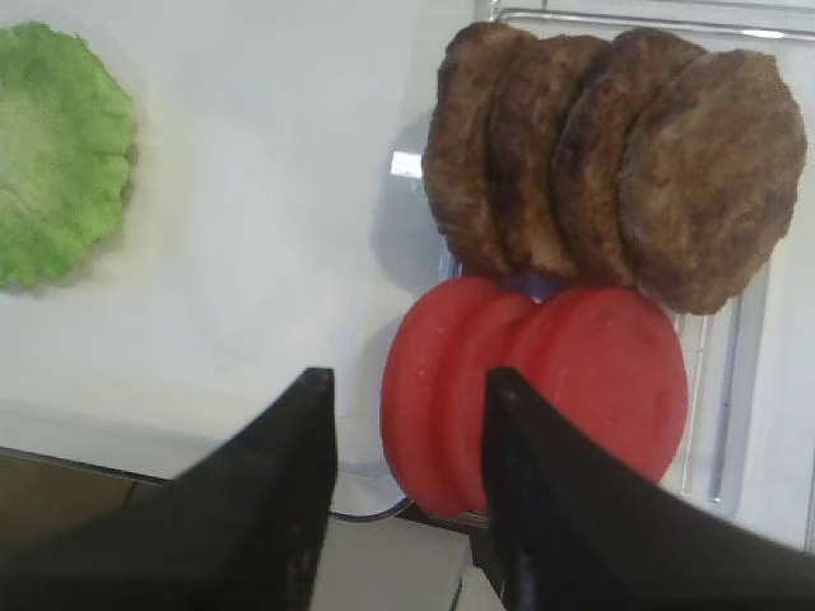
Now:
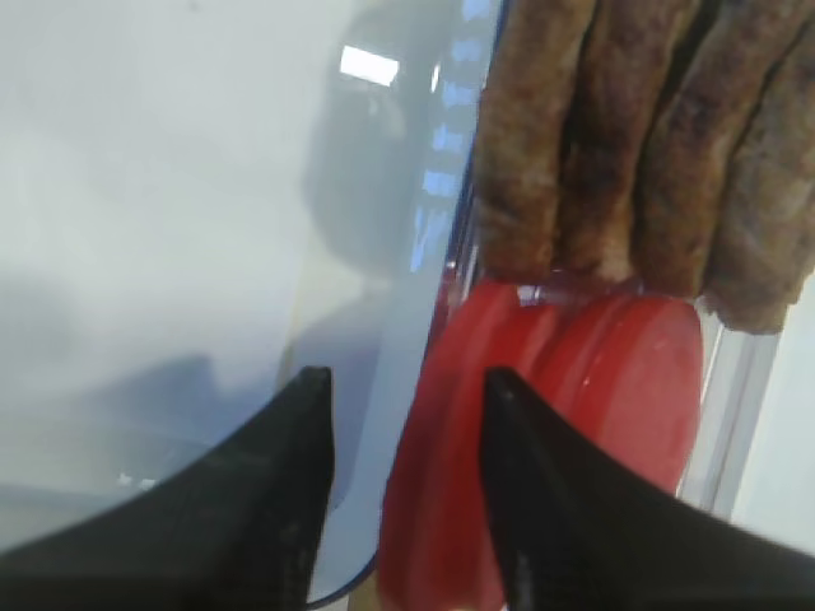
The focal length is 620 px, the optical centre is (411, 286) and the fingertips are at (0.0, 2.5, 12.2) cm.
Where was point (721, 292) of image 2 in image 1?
[645, 277]
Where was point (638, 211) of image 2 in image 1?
[556, 222]
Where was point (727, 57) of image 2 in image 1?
[582, 117]
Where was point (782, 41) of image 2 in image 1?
[628, 104]
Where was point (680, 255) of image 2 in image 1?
[593, 248]
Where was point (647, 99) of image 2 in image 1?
[529, 149]
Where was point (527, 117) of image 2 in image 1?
[446, 166]
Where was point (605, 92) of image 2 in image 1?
[499, 148]
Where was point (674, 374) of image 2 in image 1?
[634, 347]
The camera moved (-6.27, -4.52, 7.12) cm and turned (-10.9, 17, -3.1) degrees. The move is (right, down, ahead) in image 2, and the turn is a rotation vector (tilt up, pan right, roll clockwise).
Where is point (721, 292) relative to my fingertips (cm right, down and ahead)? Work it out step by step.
Same point in image 1: (645, 277)
Lens distortion: small
Corrected for the turn = (645, 277) rotated by (10.9, -17, 3.1) degrees = (456, 168)
Parallax in x = 456 - 721 = -265 px
Pixels from centre = 456 - 411 = 45 px
Depth = (focal length × move right - pixels from centre × move ahead) / parallax = (620 × (-6.27) - 45 × 7.12) / (-265) = (-3887.4 - 320.4) / (-265) = -4207.8 / (-265) = 15.9 cm
Right of the camera = (x - centre x) × depth / focal length = (721 - 411) × 15.9 / 620 = 8.0 cm
Down from the camera = (y - centre y) × depth / focal length = (292 - 286) × 15.9 / 620 = 0.2 cm
From the fingertips = (right, down, depth) - fingertips = (8.0, 0.2, 15.9) - (0.0, 2.5, 12.2) = (8.0, -2.3, 3.7) cm
Would the fingertips close on that exact spot? no
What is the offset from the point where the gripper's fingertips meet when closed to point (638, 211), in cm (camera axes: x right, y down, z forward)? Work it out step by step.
Same point in image 1: (556, 222)
Lens distortion: small
Corrected for the turn = (556, 222) rotated by (10.9, -17, 3.1) degrees = (377, 105)
Parallax in x = 377 - 638 = -261 px
Pixels from centre = 377 - 411 = -34 px
Depth = (focal length × move right - pixels from centre × move ahead) / parallax = (620 × (-6.27) - (-34) × 7.12) / (-261) = (-3887.4 - (-242.08)) / (-261) = -3645.32 / (-261) = 14.0 cm
Right of the camera = (x - centre x) × depth / focal length = (638 - 411) × 14.0 / 620 = 5.1 cm
Down from the camera = (y - centre y) × depth / focal length = (211 - 286) × 14.0 / 620 = -1.7 cm
From the fingertips = (right, down, depth) - fingertips = (5.1, -1.7, 14.0) - (0.0, 2.5, 12.2) = (5.1, -4.2, 1.8) cm
Would the fingertips close on that exact spot? no
